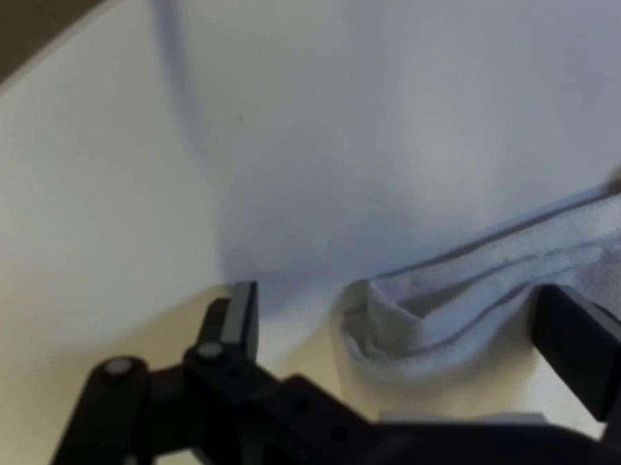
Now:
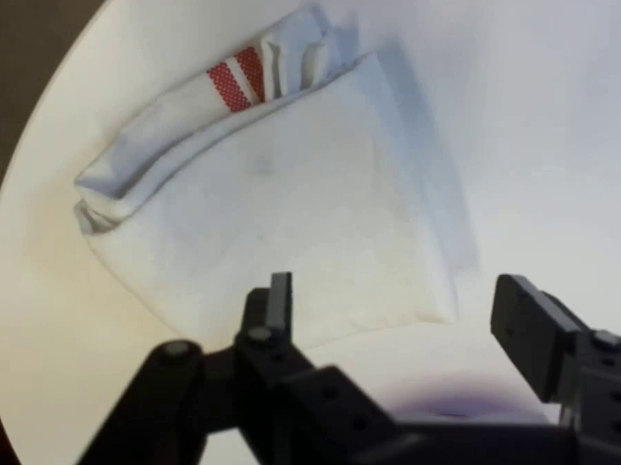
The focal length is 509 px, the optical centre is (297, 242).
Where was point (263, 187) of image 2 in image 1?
hidden
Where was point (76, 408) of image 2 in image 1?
out of view
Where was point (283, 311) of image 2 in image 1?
on the gripper
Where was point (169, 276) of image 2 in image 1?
out of view
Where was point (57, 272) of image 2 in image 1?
out of view
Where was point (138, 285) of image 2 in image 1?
out of view
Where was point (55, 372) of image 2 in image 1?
out of view
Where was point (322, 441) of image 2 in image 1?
on the gripper
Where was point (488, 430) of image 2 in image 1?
on the gripper
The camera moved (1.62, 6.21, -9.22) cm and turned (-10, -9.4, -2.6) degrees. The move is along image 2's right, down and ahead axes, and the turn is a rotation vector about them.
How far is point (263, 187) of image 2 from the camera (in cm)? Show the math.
In image 1: hidden, so can't triangulate
Depth: about 28.5 cm
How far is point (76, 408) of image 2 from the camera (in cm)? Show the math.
In image 1: out of view, so can't triangulate
Depth: about 40.9 cm
